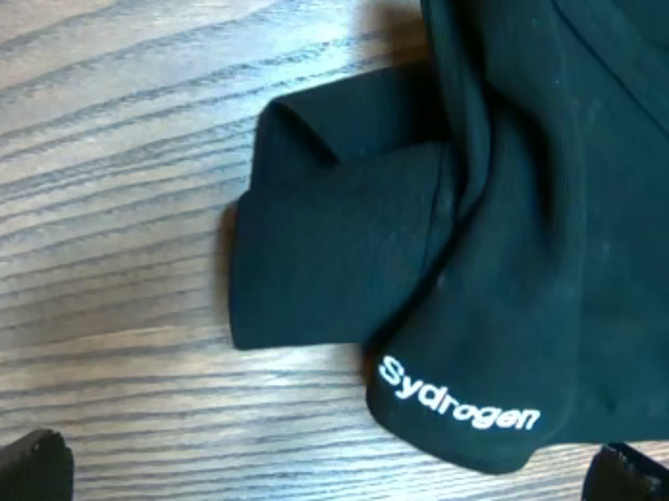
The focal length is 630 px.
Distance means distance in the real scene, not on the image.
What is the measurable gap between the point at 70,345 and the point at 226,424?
2.28 inches

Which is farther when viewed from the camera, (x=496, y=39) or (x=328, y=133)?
(x=328, y=133)

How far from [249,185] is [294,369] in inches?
2.54

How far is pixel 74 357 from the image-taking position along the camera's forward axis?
20.5 cm

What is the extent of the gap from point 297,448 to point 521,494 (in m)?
0.086

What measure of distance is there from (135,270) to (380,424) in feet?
0.312

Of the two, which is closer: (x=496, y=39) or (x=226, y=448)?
(x=496, y=39)

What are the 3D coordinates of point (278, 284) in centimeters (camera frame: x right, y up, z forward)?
(-1.6, -1.0, 18.1)

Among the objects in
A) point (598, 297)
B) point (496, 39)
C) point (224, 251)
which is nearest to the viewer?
point (496, 39)

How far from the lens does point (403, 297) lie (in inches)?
6.99

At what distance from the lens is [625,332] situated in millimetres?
195

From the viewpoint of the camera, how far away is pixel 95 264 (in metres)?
0.205

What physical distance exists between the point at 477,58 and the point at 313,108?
0.056 meters

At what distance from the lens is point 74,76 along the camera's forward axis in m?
0.202

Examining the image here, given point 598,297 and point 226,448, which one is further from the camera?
point 226,448

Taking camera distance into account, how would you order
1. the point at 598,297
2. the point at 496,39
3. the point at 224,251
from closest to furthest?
1. the point at 496,39
2. the point at 598,297
3. the point at 224,251

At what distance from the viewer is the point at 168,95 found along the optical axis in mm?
207

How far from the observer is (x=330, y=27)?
21.5cm

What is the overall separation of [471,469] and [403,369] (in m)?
0.055

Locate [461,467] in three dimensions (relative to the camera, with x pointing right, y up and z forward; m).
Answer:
(0.042, -0.072, 0.209)

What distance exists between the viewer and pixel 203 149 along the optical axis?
21.0 cm

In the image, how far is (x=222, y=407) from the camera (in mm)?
213

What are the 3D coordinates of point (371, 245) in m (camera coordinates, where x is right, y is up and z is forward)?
(0.010, 0.001, 0.174)
